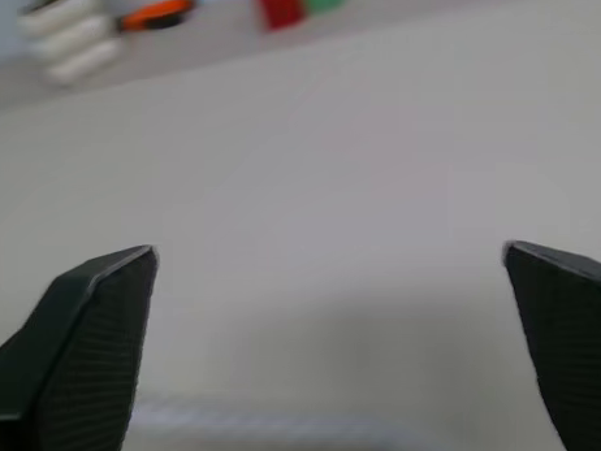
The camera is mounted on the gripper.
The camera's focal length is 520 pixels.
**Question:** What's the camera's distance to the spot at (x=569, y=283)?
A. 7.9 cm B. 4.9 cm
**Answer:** A

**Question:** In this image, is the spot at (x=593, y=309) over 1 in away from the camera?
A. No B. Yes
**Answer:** B

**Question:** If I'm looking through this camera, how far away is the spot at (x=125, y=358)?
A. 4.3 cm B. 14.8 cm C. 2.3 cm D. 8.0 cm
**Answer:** D

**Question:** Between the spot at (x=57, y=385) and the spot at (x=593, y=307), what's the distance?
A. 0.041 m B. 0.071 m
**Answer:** B

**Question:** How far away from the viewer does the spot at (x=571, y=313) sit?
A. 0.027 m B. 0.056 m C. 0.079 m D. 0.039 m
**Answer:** C

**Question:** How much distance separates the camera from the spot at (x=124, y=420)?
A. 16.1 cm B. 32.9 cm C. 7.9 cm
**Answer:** C

